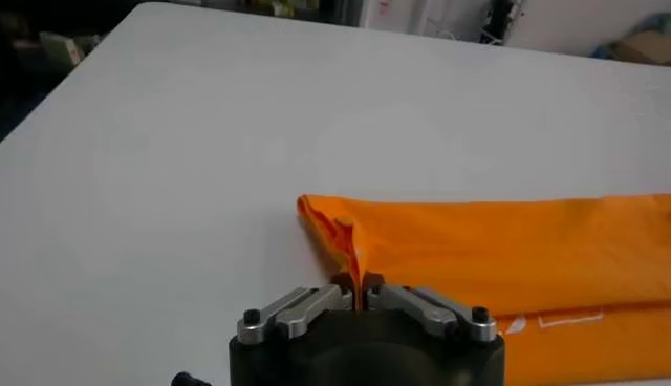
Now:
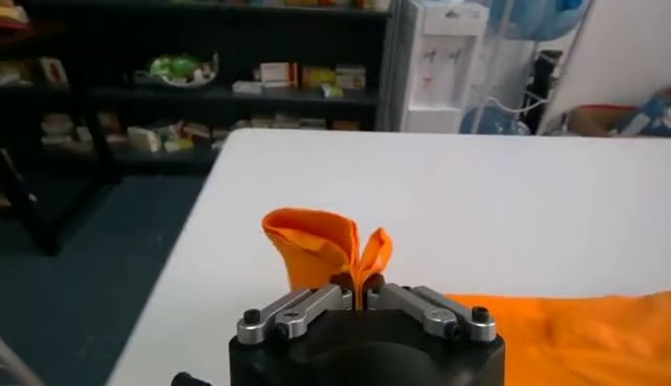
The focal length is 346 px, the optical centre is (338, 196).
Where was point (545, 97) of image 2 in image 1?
[500, 37]
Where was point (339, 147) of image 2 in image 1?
[265, 30]
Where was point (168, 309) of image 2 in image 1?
[21, 159]
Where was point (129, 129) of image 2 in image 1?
[41, 35]
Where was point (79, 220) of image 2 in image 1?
out of view
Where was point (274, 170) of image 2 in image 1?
[184, 43]
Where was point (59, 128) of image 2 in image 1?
out of view
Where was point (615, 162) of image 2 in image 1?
[550, 72]
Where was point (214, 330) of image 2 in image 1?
[78, 181]
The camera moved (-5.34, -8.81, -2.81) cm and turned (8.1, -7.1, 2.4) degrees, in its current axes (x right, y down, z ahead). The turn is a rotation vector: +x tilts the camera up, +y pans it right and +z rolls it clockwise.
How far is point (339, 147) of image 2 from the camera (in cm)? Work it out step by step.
In image 1: (265, 30)
Lens distortion: small
With the camera's turn undone = (265, 30) rotated by (-8.1, 7.1, -2.4) degrees = (306, 91)
Shift in y = 91 − 147 = -56 px
Pixels from centre = 91 − 196 = -105 px
Depth = (focal length × move down − pixels from centre × move ahead) ÷ shift = (346 × (-8.81) − (-105) × (-2.81)) ÷ (-56) = (-3048.26 − 295.05) ÷ (-56) = -3343.31 ÷ (-56) = 59.7 cm
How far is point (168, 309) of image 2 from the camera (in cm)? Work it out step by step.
In image 1: (21, 159)
Lens distortion: small
With the camera's turn undone = (21, 159) rotated by (-8.1, 7.1, -2.4) degrees = (93, 220)
Shift in y = 220 − 309 = -89 px
Pixels from centre = 220 − 196 = 24 px
Depth = (focal length × move down − pixels from centre × move ahead) ÷ shift = (346 × (-8.81) − 24 × (-2.81)) ÷ (-89) = (-3048.26 − (-67.44)) ÷ (-89) = -2980.82 ÷ (-89) = 33.5 cm
